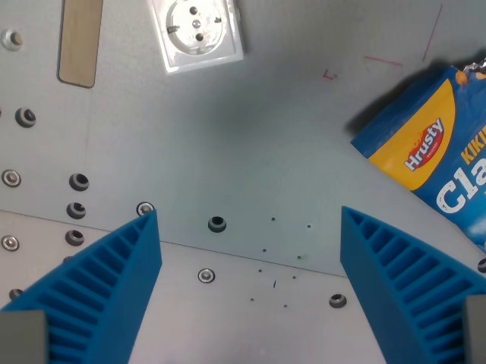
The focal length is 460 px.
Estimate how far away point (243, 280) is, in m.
0.478
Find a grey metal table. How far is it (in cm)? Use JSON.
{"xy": [251, 128], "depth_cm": 41.6}
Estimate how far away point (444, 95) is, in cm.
37.3
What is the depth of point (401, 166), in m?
0.394
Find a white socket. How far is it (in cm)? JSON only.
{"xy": [197, 29], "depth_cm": 35.0}
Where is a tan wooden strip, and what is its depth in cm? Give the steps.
Position in the image: (78, 37)
Endpoints: (60, 40), (98, 44)
Span in the image = √((98 − 60)² + (44 − 40)²) = 38 px
Real span ≈ 3.2 cm
Depth = focal length × real span ÷ span in the image = 460 × 3.2 ÷ 38 = 38.7 cm
